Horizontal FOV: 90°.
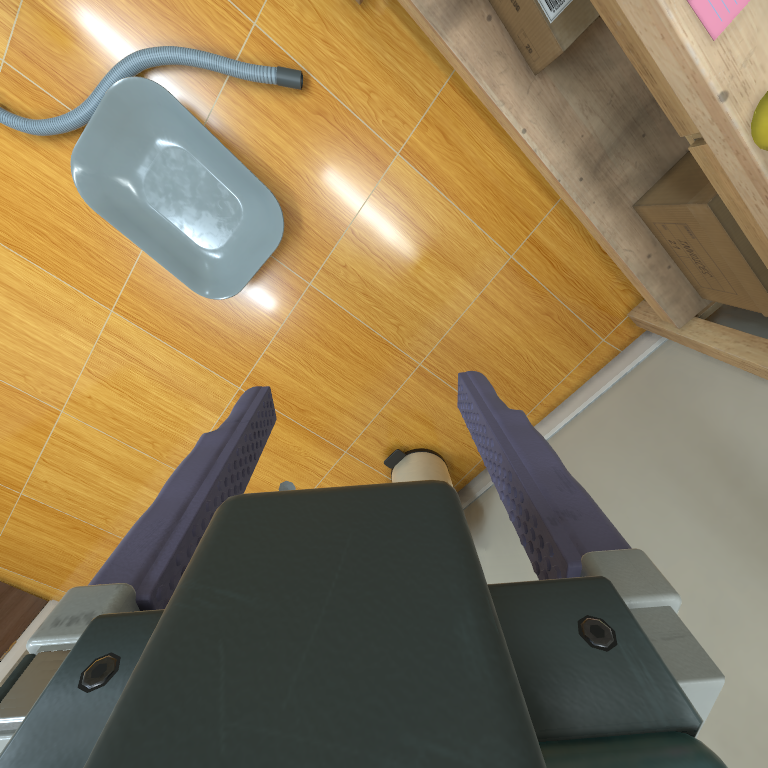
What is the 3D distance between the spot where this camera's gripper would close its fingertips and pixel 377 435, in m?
1.430

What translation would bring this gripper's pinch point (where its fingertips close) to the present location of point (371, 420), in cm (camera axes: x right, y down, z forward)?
(-4.3, 14.4, 138.5)

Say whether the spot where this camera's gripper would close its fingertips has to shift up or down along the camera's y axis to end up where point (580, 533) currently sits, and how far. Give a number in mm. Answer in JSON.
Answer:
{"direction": "down", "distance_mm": 26}

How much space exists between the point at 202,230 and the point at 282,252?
0.853 feet

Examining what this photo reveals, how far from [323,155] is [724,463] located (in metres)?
1.407

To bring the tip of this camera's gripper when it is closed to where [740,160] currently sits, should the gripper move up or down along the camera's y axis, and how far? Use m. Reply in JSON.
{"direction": "up", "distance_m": 0.268}

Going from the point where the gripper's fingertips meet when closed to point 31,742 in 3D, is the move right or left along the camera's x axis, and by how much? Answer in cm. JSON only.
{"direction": "left", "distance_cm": 3.3}

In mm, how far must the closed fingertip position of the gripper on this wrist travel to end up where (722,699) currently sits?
1053

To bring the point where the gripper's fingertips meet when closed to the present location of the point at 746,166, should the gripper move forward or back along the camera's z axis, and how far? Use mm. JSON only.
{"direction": "forward", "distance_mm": 279}

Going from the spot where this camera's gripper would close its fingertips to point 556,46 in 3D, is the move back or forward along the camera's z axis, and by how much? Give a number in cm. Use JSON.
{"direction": "forward", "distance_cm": 61.1}

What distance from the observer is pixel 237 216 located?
1227 mm

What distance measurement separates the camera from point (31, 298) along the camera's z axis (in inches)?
51.51

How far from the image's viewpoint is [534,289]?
1.362m

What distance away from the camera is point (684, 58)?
1.311ft

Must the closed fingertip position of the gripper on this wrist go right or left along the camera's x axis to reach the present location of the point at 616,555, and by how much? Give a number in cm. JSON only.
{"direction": "right", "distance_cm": 5.3}

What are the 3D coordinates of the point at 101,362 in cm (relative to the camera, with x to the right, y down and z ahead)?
(-104.7, -8.0, 141.0)

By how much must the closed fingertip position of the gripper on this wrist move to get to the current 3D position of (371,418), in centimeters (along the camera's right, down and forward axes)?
(-4.3, 13.5, 138.1)

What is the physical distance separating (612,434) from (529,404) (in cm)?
33.0

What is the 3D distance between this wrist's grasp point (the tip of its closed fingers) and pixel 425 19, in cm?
108.8

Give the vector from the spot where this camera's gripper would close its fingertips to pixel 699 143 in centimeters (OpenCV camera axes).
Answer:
(47.1, -35.8, 39.0)
